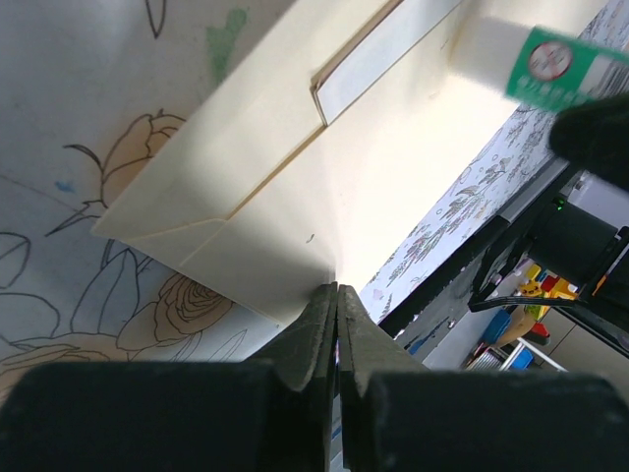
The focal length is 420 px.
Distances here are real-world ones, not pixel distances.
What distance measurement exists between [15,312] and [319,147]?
0.221 feet

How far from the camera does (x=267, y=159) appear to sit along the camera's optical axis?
0.301ft

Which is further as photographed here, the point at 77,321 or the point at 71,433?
the point at 77,321

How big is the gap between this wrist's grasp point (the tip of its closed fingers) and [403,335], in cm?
15.0

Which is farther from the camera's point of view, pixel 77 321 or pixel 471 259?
pixel 471 259

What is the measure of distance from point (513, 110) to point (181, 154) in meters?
0.163

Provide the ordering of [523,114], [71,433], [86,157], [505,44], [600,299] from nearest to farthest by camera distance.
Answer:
[71,433] < [86,157] < [505,44] < [523,114] < [600,299]

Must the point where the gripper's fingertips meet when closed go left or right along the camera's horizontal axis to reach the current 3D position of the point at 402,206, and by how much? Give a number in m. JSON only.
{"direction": "right", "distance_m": 0.026}

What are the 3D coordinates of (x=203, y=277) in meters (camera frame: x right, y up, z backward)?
(-0.025, -0.010, -0.098)

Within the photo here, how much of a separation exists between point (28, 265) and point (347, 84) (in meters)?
0.070

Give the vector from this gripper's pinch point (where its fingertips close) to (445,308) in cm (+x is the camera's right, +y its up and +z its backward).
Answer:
(9.6, -3.6, -17.6)

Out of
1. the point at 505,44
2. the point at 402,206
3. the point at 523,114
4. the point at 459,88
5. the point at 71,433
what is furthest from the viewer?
the point at 523,114

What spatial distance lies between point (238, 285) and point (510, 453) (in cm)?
8.7

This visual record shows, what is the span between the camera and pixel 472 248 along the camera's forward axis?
0.306 metres

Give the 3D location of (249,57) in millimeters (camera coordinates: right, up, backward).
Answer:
(-11, 31, -74)

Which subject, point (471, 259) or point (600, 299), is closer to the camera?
point (471, 259)

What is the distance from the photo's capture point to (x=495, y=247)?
1.067 ft

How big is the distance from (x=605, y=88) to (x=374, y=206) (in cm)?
7.1

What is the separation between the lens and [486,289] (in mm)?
359

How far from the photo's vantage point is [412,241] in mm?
190

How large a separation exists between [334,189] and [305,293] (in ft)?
0.129

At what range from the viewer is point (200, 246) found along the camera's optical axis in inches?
3.59

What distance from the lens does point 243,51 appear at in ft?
0.239

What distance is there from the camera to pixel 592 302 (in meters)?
0.338

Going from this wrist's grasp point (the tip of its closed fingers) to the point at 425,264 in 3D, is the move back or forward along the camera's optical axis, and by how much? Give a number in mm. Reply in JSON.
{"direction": "forward", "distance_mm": 76}

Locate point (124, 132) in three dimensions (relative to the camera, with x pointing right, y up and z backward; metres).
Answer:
(-0.029, 0.016, -0.067)

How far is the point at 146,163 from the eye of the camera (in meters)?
0.072
